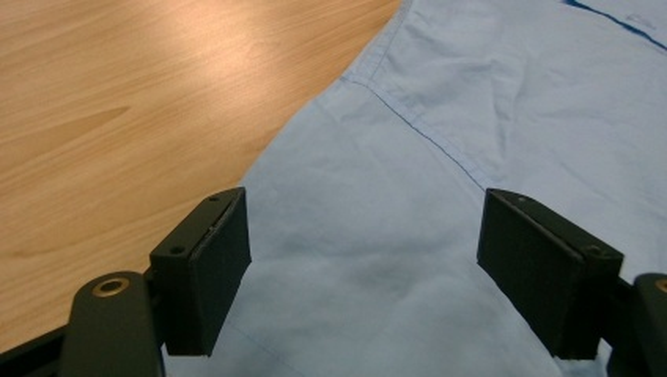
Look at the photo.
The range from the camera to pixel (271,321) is 4 inches.
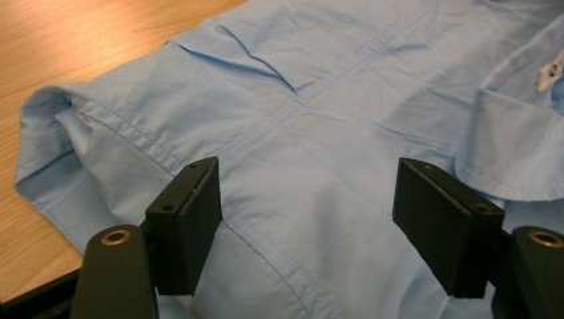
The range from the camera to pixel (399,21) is 8 inches.
